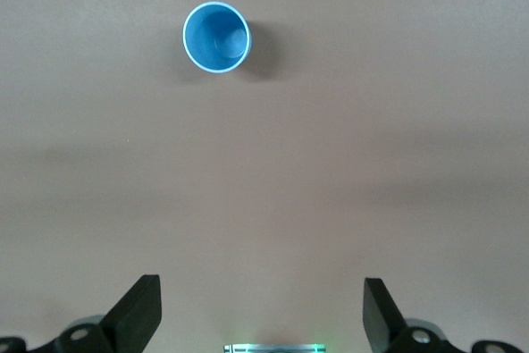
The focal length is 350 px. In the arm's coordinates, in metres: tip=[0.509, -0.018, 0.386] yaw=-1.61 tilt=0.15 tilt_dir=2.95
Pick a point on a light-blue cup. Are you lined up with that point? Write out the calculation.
Light-blue cup: at (217, 38)
Spot straight below the gripper: (284, 131)
Offset right in the image: about -0.092 m
Offset up in the image: about 0.137 m
Image right, in the arm's axes = (cos(yaw), sin(yaw)) = (cos(-1.61), sin(-1.61)) = (-0.039, -0.999)
Image up, in the arm's axes = (-sin(yaw), cos(yaw)) = (0.999, -0.039)
Move = offset right * image right + offset up * image up = -0.092 * (-0.039, -0.999) + 0.137 * (0.999, -0.039) = (0.140, 0.087) m
Target = tip + move = (0.509, -0.018) + (0.140, 0.087) = (0.649, 0.069) m
Distance to move = sqrt(0.140^2 + 0.087^2) = 0.165 m
Lined up (within 0.02 m)? 0.165 >= 0.02, so no
